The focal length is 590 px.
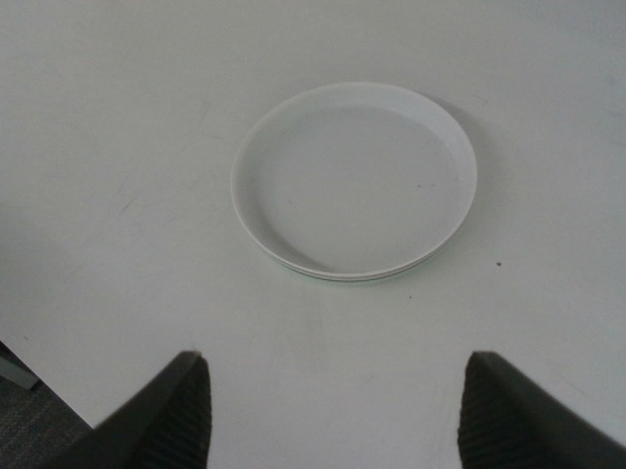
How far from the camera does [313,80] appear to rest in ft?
1.74

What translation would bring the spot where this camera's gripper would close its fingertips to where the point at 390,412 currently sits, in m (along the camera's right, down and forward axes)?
(0.045, 0.083, 0.264)

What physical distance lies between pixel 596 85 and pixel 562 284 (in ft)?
0.61

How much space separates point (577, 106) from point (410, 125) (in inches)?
5.30

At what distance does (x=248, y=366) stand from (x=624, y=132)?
0.34 meters

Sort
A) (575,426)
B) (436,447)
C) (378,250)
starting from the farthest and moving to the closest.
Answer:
(378,250) → (436,447) → (575,426)

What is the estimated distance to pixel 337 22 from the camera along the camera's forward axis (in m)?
0.56

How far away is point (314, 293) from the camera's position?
0.43 m

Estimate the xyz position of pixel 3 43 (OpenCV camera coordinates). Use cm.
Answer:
(-32.0, -19.7, 60.8)

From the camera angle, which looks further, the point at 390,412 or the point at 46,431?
the point at 46,431

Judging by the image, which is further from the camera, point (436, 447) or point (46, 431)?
point (46, 431)

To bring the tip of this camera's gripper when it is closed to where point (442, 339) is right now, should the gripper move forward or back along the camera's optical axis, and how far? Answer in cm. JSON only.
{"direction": "forward", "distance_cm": 28.4}

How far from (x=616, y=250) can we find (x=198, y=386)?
392mm

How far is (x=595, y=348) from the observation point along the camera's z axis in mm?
388

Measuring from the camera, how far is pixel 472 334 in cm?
40.3

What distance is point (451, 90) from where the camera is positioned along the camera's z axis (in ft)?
1.66

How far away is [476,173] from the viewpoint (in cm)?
44.5

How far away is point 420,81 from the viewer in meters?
0.52

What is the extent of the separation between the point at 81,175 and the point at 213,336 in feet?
0.66

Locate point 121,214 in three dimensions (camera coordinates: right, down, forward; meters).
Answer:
(-0.158, -0.017, 0.486)

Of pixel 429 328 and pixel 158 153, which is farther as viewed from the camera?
pixel 158 153

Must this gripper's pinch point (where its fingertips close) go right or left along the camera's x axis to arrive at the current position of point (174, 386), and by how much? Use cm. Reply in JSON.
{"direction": "left", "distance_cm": 2.8}

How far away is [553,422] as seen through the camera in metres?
0.09

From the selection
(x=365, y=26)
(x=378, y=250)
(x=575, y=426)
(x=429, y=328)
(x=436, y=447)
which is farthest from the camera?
(x=365, y=26)

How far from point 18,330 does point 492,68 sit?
439mm

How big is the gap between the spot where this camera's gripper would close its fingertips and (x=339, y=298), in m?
0.31

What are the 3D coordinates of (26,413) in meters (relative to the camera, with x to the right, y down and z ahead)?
(-0.588, 0.368, 1.212)
